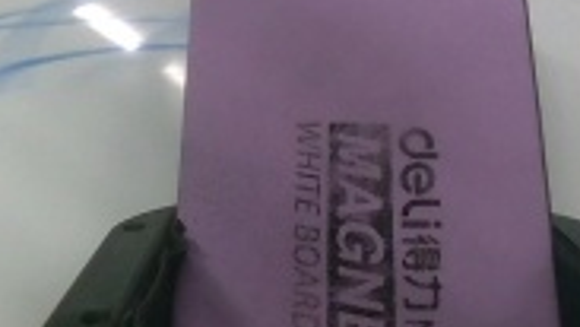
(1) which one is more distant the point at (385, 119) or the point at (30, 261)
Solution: The point at (30, 261)
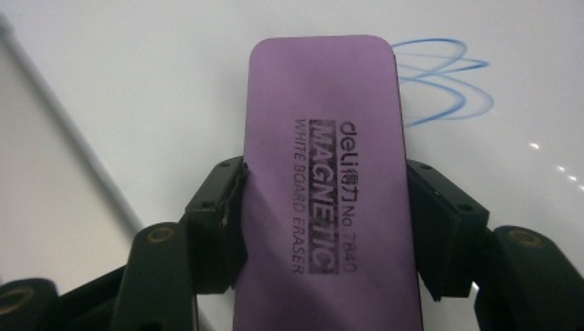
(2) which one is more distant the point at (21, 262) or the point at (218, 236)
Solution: The point at (21, 262)
